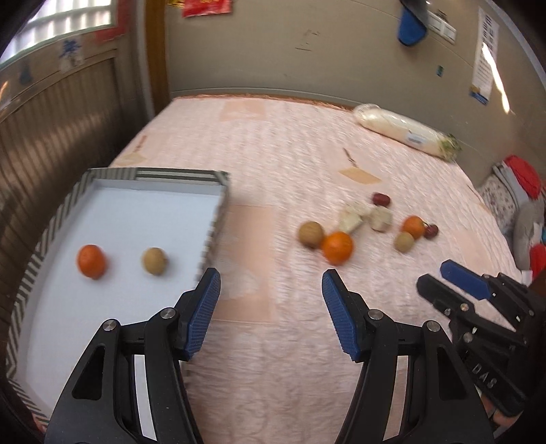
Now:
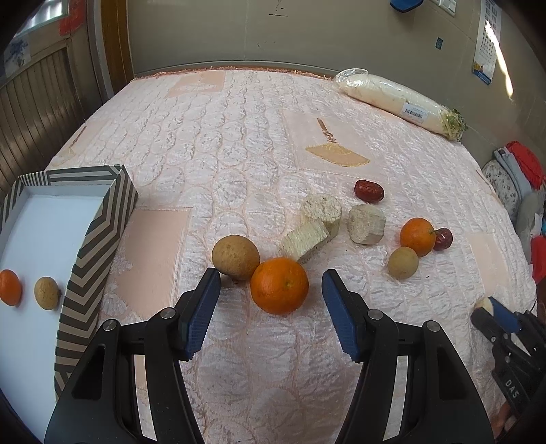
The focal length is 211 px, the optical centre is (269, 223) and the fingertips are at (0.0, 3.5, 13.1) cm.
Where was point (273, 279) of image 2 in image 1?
[338, 240]
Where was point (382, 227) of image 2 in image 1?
[390, 220]
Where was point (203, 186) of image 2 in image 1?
[277, 192]
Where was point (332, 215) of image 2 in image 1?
[362, 212]
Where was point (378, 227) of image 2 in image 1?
[388, 219]
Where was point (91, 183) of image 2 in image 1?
[190, 182]
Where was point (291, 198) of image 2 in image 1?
[334, 203]
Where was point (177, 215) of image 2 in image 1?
[265, 209]
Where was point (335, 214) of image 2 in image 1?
[363, 211]
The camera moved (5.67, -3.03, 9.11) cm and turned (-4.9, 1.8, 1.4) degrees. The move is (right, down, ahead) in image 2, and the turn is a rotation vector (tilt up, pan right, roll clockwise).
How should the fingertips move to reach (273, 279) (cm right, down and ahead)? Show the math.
Same point in image 1: (338, 240)
Lens distortion: small
Without the rotation = (338, 240) rotated by (4.9, -1.8, -1.4) degrees = (331, 220)
Disparity in y = 220 - 279 = -59 px
Pixels from centre = 220 - 223 = -3 px
Depth = (focal length · move down - pixels from centre · move ahead) / disparity = (211 · (-3.03) - (-3) · 9.11) / (-59) = (-639.33 - (-27.33)) / (-59) = -612 / (-59) = 10.4 cm
Right of the camera = (x - centre x) · depth / focal length = (273 - 269) · 10.4 / 211 = 0.2 cm
Down from the camera = (y - centre y) · depth / focal length = (279 - 223) · 10.4 / 211 = 2.8 cm
From the fingertips = (right, down, depth) - fingertips = (0.2, 2.8, 10.4) - (0.0, 3.5, 13.1) = (0.2, -0.7, -2.7) cm
Between the fingers? maybe
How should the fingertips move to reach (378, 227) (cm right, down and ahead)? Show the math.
Same point in image 1: (388, 219)
Lens distortion: significant, but it mostly cancels in the depth
Without the rotation = (388, 219) rotated by (4.9, -1.8, -1.4) degrees = (380, 198)
Disparity in y = 198 - 227 = -29 px
Pixels from centre = 198 - 223 = -25 px
Depth = (focal length · move down - pixels from centre · move ahead) / disparity = (211 · (-3.03) - (-25) · 9.11) / (-29) = (-639.33 - (-227.75)) / (-29) = -411.58 / (-29) = 14.2 cm
Right of the camera ≈ 8.1 cm
Down from the camera ≈ 0.3 cm
From the fingertips = (right, down, depth) - fingertips = (8.1, 0.3, 14.2) - (0.0, 3.5, 13.1) = (8.1, -3.2, 1.1) cm
Between the fingers? no
